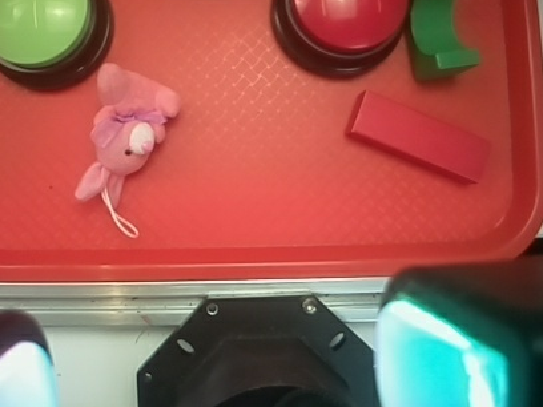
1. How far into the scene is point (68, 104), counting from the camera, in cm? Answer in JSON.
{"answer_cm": 27.2}
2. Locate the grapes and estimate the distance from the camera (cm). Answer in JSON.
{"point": null, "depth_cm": null}
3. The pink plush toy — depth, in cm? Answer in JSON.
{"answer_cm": 24.7}
